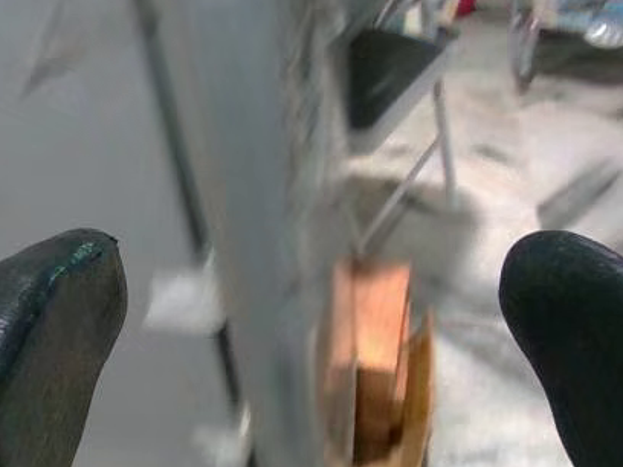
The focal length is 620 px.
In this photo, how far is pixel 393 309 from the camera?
0.883 m

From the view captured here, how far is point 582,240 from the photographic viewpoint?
0.311ft

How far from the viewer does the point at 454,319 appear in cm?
111.9

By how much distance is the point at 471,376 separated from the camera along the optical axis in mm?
1026

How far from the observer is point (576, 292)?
86 mm

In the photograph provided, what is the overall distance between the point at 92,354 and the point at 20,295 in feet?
0.081

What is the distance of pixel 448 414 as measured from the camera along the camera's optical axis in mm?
974

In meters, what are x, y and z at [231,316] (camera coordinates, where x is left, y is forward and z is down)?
(0.036, 0.275, 0.037)

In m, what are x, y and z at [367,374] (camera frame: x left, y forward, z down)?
(-0.071, 0.818, 0.183)

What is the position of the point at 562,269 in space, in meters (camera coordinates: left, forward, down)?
(-0.035, 0.090, 0.005)

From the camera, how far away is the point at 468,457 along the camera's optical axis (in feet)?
3.020

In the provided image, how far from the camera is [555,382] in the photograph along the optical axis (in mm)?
94

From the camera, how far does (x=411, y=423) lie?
91.5cm
